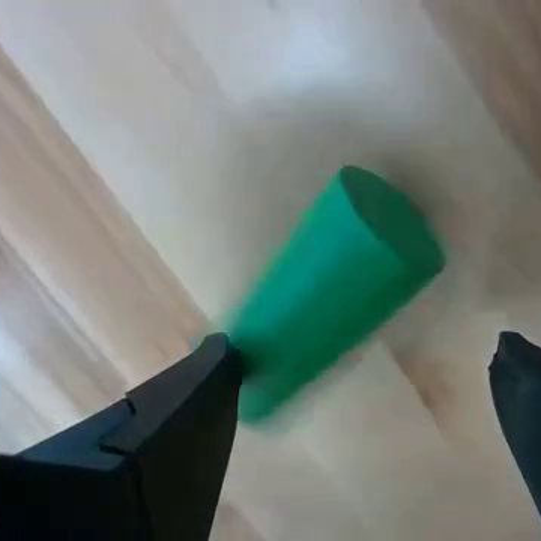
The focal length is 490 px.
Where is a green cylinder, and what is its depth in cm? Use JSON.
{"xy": [337, 286], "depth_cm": 8.9}
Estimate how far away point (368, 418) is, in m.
0.145
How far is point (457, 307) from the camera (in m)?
0.121
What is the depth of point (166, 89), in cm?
11.0
